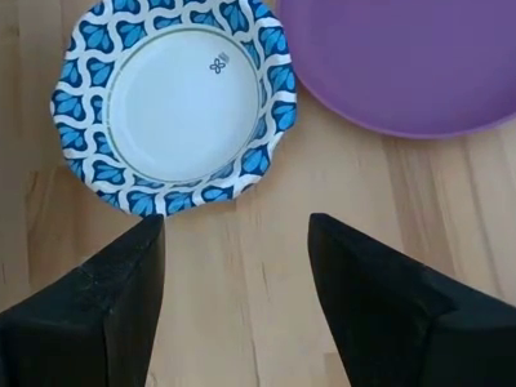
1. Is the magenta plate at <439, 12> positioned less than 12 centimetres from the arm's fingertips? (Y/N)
N.
